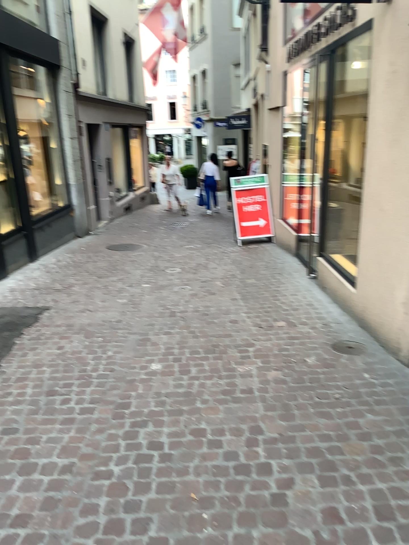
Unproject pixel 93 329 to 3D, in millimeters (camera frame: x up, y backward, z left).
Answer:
(-577, -4117, 999)

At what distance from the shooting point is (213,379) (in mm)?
3133

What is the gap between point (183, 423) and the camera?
8.56 ft

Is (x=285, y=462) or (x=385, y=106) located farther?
(x=385, y=106)

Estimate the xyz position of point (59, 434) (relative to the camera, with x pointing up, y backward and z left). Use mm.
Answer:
(-945, -2549, 810)

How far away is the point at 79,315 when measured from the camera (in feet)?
14.8

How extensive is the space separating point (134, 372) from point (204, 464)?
1158 mm

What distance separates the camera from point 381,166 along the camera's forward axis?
10.9 feet

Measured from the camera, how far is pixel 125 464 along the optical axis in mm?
2283

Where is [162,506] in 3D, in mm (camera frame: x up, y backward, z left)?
(-1057, -1991, 183)

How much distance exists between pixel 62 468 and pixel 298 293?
3219mm

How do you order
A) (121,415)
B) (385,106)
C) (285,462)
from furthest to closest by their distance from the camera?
1. (385,106)
2. (121,415)
3. (285,462)

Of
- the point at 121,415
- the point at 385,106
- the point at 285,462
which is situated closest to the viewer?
the point at 285,462

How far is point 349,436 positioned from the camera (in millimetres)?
2410

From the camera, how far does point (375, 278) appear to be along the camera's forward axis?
11.5 ft

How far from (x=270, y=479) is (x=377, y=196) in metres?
2.22

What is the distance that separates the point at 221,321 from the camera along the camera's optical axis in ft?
13.9

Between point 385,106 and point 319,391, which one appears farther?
point 385,106

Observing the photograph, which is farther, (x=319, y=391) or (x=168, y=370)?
(x=168, y=370)

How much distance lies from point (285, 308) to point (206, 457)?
2.38 metres

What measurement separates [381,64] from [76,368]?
3.08 metres

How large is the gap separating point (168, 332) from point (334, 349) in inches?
56.1

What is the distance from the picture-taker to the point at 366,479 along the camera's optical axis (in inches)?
82.2
